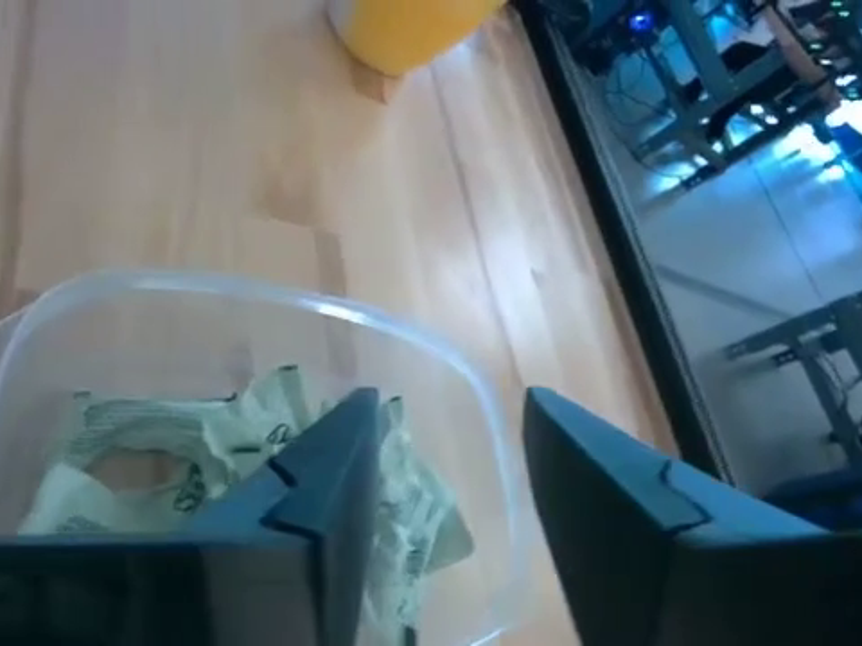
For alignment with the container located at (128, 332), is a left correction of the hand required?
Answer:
yes
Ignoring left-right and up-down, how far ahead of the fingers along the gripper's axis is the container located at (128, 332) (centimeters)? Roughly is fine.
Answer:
About 7 cm along the axis.
